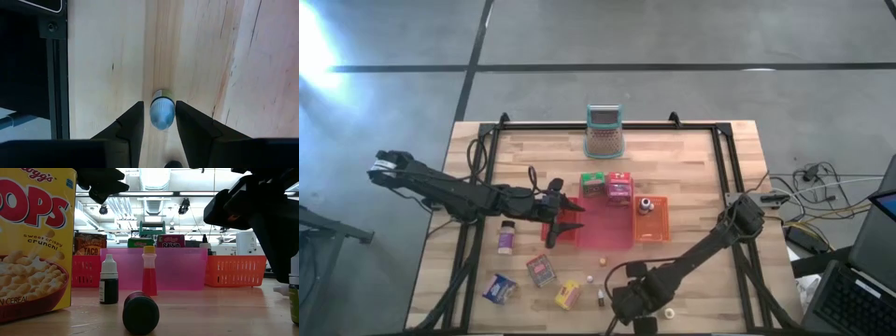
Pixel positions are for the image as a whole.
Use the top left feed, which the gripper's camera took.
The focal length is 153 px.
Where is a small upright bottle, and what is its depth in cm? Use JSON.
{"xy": [162, 113], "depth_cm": 9.8}
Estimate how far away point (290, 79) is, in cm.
11.9
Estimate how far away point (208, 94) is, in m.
0.129
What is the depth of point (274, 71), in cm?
11.9
